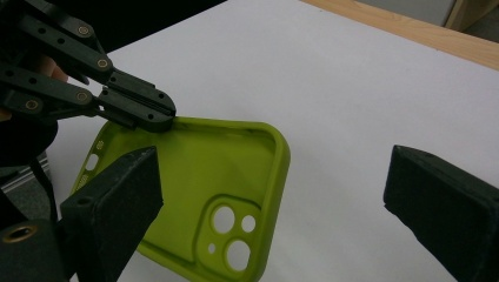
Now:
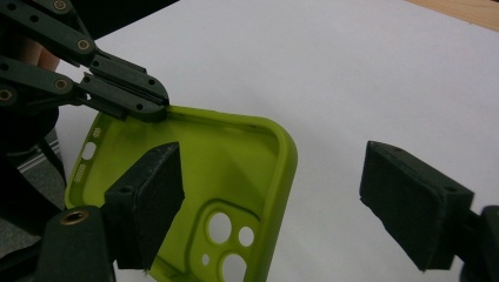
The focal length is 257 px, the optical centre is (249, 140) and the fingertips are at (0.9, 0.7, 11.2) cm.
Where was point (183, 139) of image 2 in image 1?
[186, 146]
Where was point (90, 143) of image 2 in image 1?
[93, 155]
